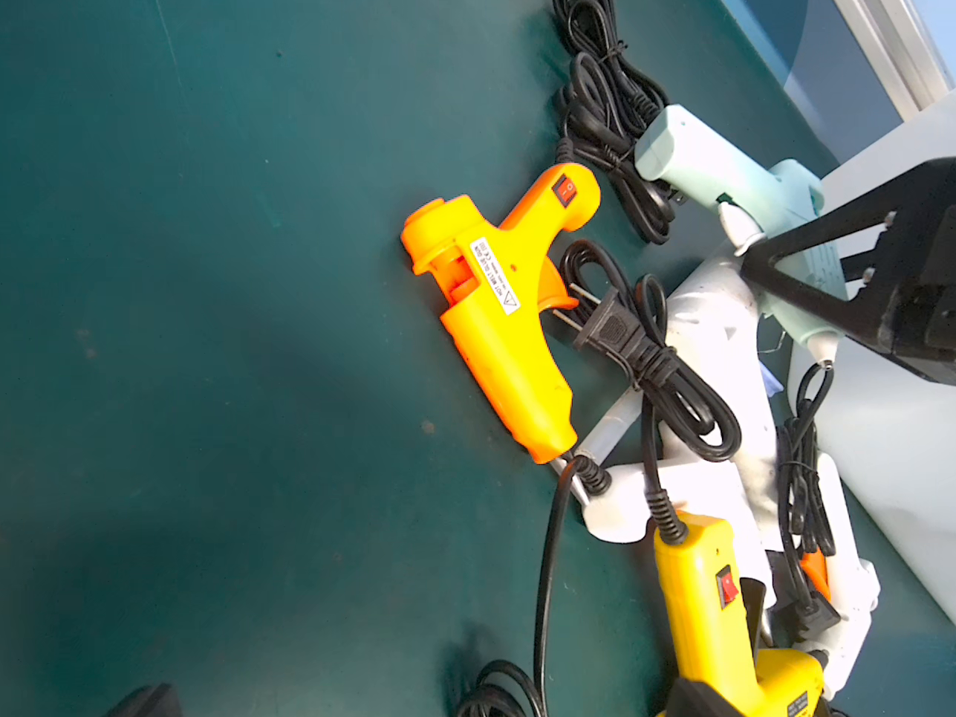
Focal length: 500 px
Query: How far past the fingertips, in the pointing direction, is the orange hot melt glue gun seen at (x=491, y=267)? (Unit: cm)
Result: 11.3 cm
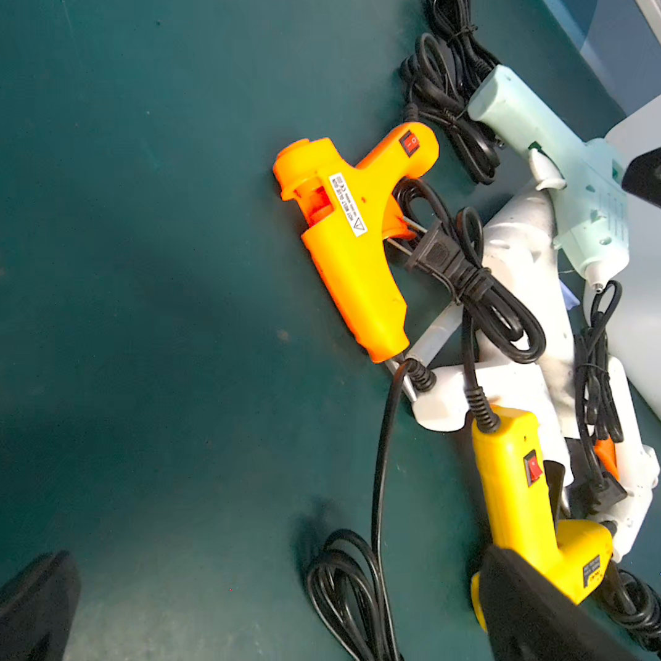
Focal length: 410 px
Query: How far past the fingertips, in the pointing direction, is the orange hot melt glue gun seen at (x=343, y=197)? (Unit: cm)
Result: 11.6 cm
